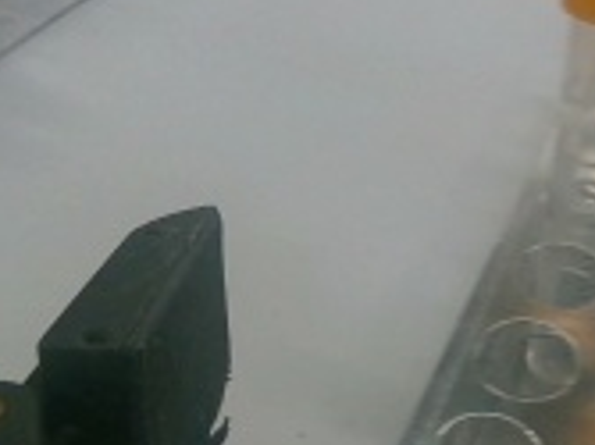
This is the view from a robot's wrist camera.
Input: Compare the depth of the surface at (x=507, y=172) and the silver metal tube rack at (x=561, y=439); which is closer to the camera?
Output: silver metal tube rack at (x=561, y=439)
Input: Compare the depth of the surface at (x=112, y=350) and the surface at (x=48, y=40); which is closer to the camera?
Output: surface at (x=112, y=350)
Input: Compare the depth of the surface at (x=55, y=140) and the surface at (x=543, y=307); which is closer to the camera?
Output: surface at (x=543, y=307)
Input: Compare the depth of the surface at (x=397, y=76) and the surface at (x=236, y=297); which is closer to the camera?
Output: surface at (x=236, y=297)
